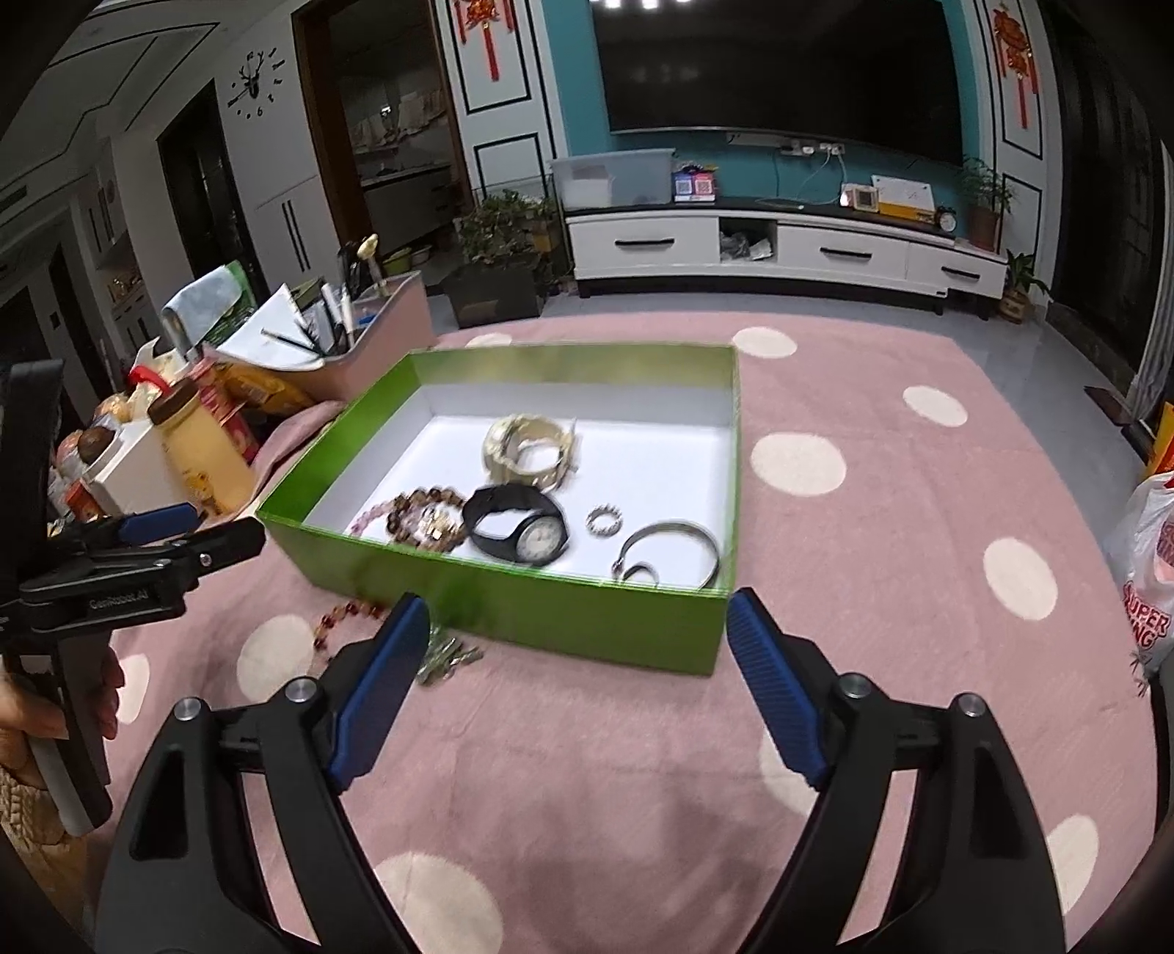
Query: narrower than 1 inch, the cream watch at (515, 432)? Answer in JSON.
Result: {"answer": false}
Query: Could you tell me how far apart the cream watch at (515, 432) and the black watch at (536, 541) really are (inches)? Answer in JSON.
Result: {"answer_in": 4.1}
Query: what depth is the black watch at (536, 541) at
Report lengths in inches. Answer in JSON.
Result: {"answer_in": 10.1}
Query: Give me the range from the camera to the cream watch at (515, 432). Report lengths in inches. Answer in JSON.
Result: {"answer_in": 13.0}
